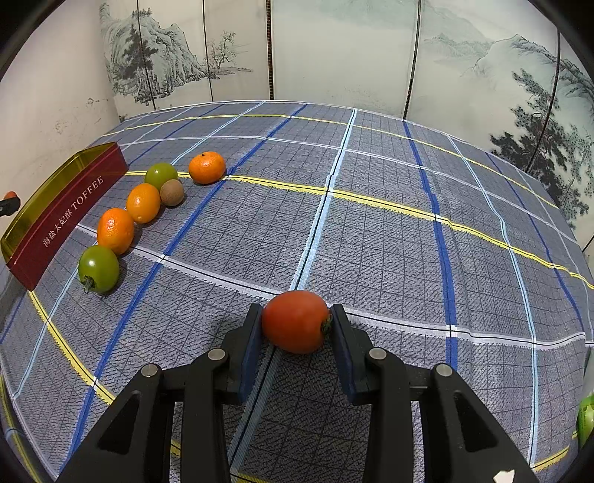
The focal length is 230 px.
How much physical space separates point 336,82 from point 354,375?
842 mm

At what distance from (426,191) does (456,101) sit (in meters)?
0.63

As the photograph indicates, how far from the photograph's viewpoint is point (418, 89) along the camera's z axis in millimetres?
526

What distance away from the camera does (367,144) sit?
0.28 metres

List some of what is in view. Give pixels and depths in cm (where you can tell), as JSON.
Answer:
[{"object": "brown kiwi", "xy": [172, 192], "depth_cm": 18.1}, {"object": "mandarin", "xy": [207, 167], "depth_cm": 20.1}, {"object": "green tomato", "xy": [98, 269], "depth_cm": 11.7}, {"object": "checked blue-grey cloth", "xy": [371, 230], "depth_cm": 17.0}, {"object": "painted folding screen", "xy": [334, 48]}]

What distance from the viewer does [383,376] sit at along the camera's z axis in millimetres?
64

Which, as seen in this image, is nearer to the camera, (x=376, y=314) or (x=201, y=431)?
(x=201, y=431)

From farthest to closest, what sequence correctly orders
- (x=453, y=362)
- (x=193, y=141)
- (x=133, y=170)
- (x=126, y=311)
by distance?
1. (x=193, y=141)
2. (x=133, y=170)
3. (x=126, y=311)
4. (x=453, y=362)

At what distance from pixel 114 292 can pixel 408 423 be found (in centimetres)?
19.4

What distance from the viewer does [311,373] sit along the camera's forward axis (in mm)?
106

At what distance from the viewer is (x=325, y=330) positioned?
3.98 inches

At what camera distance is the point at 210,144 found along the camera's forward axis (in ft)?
0.94

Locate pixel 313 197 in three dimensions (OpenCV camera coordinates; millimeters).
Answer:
(17, -48, 197)

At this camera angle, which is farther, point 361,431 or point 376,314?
point 376,314

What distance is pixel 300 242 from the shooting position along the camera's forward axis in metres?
0.16

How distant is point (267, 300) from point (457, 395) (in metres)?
0.11

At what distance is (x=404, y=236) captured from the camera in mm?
167

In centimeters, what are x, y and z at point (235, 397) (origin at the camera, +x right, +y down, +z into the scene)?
(-2.0, 4.8, 6.3)
